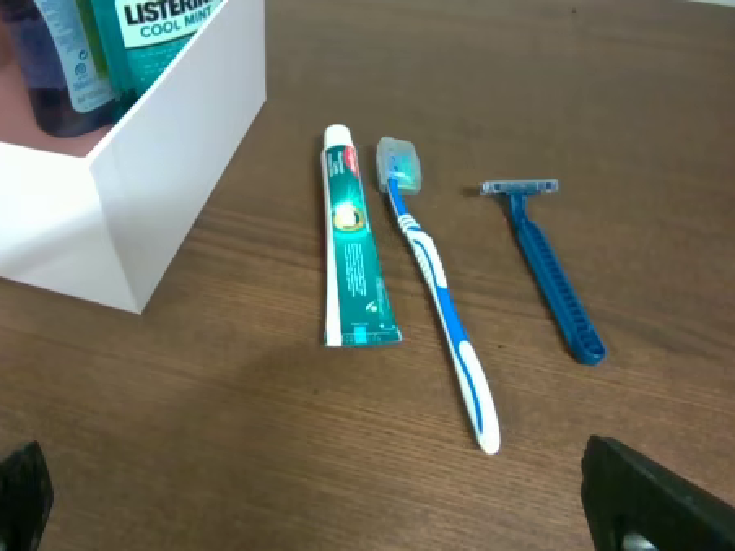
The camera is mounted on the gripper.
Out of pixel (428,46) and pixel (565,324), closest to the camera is pixel (565,324).
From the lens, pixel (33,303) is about 237 mm away.
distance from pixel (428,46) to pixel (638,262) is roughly 240 mm
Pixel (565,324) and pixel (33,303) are 257 mm apart.
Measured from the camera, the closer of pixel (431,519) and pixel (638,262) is pixel (431,519).
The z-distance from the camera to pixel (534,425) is 235 mm.
